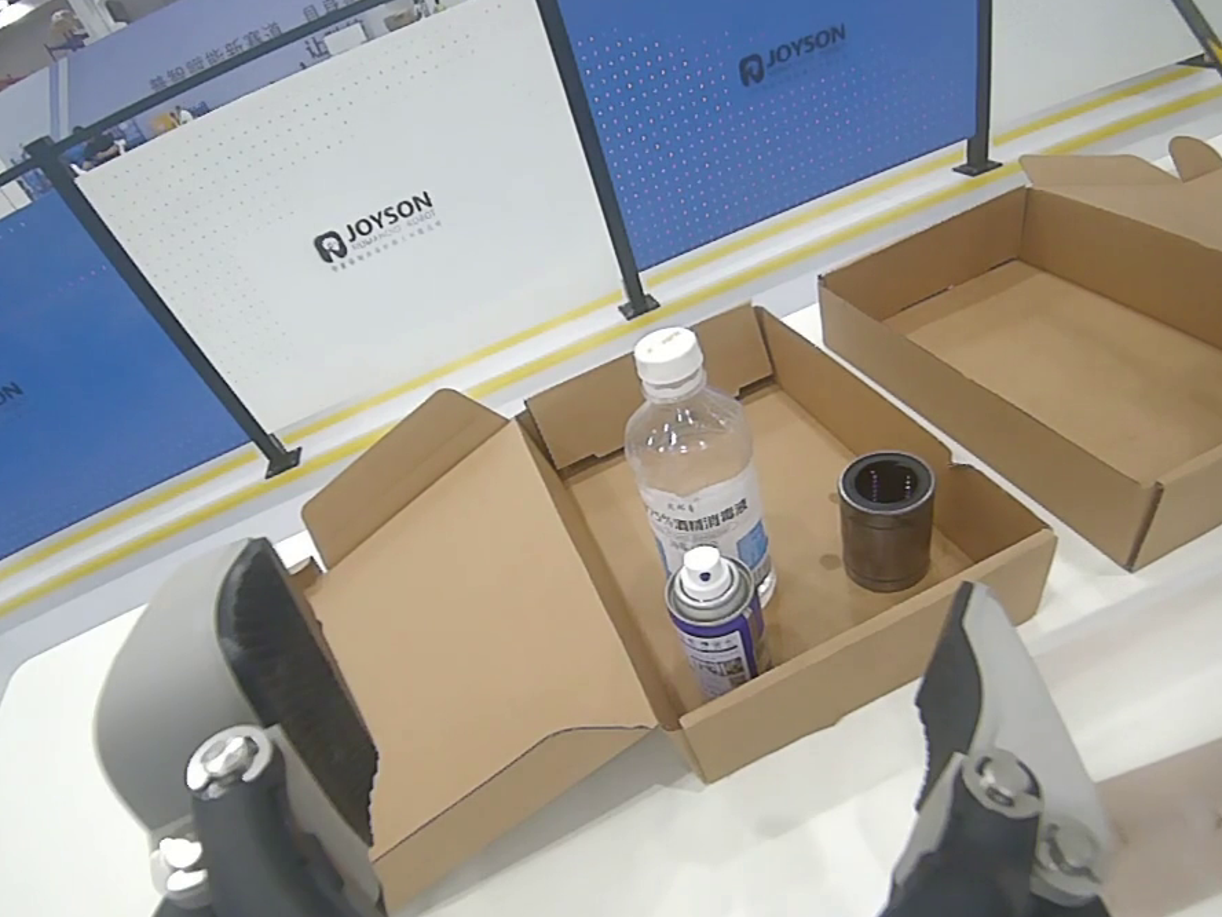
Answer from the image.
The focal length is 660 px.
Not the length, the width: how wide is the dark cylinder?
0.048 m

Compute the real length of the dark cylinder.
It comes to about 0.082 m.

distance from the blue spray can @ x=714, y=618 to the dark cylinder @ x=891, y=519?
~0.121 m

